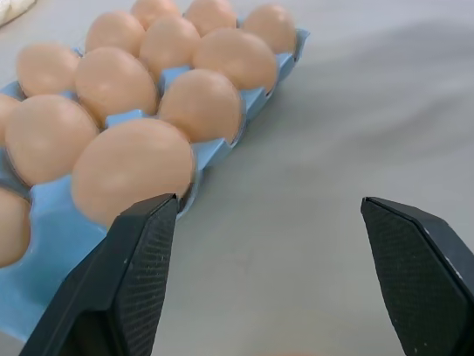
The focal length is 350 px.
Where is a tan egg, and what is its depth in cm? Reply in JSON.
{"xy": [138, 161], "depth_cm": 13.3}
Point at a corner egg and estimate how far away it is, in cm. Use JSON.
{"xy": [115, 83], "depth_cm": 17.6}
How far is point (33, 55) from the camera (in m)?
0.200
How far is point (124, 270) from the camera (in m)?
0.063
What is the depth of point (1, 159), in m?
0.166
